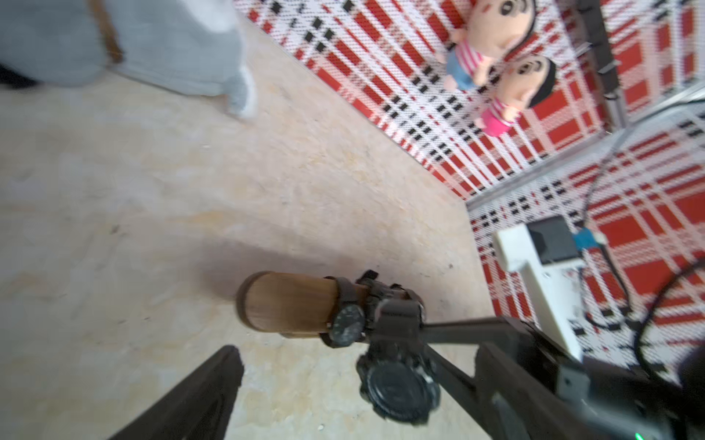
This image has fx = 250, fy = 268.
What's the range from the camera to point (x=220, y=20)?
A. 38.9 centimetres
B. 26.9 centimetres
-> B. 26.9 centimetres
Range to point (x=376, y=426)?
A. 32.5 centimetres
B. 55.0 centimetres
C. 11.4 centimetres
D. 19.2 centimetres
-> A. 32.5 centimetres
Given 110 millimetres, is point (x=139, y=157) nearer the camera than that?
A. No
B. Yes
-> A. No
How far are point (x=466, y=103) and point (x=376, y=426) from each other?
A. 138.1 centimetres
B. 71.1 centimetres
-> B. 71.1 centimetres
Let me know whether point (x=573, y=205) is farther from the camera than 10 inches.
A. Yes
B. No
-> A. Yes
